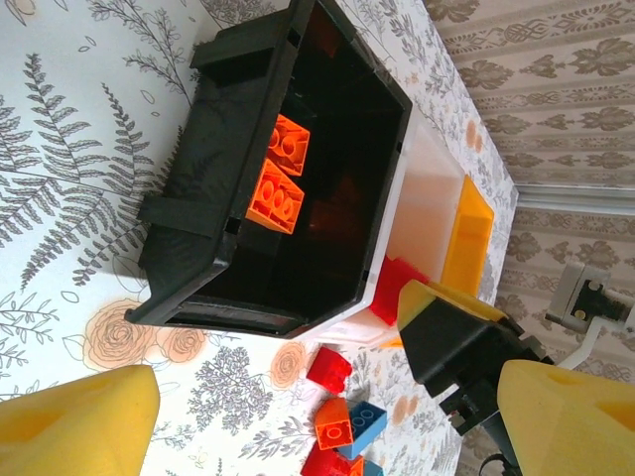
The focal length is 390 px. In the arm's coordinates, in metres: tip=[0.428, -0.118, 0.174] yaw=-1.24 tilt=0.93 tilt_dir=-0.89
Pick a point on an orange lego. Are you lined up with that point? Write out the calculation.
Orange lego: pixel (333, 431)
Spot straight below the gripper: (80, 277)
Offset right in the image ≈ 0.189 m
Offset up in the image ≈ -0.191 m
Image right, in the arm's axes = (cos(yaw), sin(yaw)) = (cos(-1.24), sin(-1.24)) = (0.325, -0.946)
Image up, in the arm's axes = (-sin(yaw), cos(yaw)) = (0.946, 0.325)
Move = offset right × image right + offset up × image up = 0.189 × (0.325, -0.946) + (-0.191) × (0.946, 0.325) = (-0.119, -0.241) m
Goal = tip + move = (0.428, -0.118) + (-0.119, -0.241) = (0.309, -0.359) m
Distance to move = √((-0.119)² + (-0.241)²) = 0.269 m
Lined up (within 0.02 m)? 0.269 ≥ 0.02, so no
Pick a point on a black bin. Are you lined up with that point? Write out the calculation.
Black bin: pixel (318, 278)
Spot straight below the gripper: (80, 277)
Offset right in the image ≈ 0.128 m
Offset up in the image ≈ -0.022 m
Image right, in the arm's axes = (cos(yaw), sin(yaw)) = (cos(-1.24), sin(-1.24)) = (0.325, -0.946)
Image up, in the arm's axes = (-sin(yaw), cos(yaw)) = (0.946, 0.325)
Move = offset right × image right + offset up × image up = 0.128 × (0.325, -0.946) + (-0.022) × (0.946, 0.325) = (0.021, -0.128) m
Goal = tip + move = (0.428, -0.118) + (0.021, -0.128) = (0.449, -0.246) m
Distance to move = √(0.021² + (-0.128)²) = 0.130 m
Lined up (within 0.02 m)? 0.130 ≥ 0.02, so no
